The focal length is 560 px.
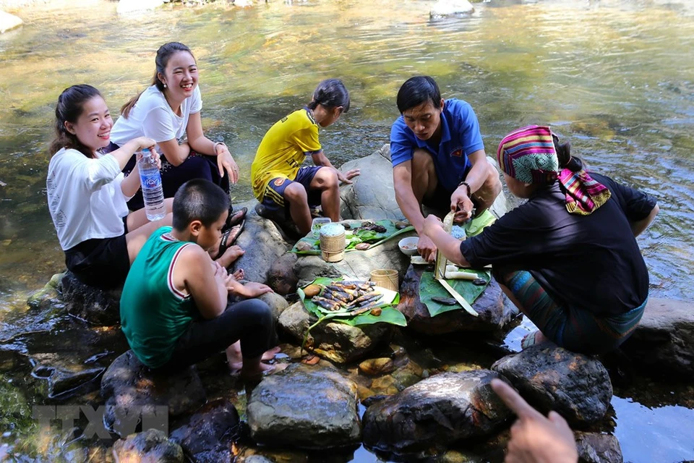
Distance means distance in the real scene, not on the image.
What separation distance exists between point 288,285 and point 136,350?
1.43m

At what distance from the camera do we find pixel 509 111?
8391 mm

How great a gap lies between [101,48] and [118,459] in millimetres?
13946

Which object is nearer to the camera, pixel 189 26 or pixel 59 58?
pixel 59 58

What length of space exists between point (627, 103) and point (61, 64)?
39.0 feet

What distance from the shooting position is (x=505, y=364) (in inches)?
125

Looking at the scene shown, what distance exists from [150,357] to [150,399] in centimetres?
25

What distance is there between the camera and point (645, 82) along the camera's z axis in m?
9.56

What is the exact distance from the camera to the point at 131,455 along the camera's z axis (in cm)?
276

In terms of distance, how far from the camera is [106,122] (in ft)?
12.6

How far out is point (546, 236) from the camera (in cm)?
293

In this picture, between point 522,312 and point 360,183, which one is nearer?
point 522,312

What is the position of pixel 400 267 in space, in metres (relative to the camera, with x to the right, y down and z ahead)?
(0.42, 0.28, 4.37)

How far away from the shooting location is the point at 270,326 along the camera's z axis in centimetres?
331

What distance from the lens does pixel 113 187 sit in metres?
4.11

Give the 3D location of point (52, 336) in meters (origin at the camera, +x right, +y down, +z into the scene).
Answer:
(-2.13, 0.76, 4.04)

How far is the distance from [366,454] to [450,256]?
1.21m

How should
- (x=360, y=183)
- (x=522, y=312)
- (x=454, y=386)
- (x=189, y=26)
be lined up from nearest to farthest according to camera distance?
(x=454, y=386) → (x=522, y=312) → (x=360, y=183) → (x=189, y=26)

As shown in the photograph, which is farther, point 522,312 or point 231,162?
point 231,162

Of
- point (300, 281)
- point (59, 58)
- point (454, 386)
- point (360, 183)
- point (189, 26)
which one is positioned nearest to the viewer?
point (454, 386)

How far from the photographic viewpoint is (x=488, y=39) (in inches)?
520

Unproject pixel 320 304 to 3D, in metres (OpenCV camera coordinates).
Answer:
(-0.18, 0.49, 3.80)

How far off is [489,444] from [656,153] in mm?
5254
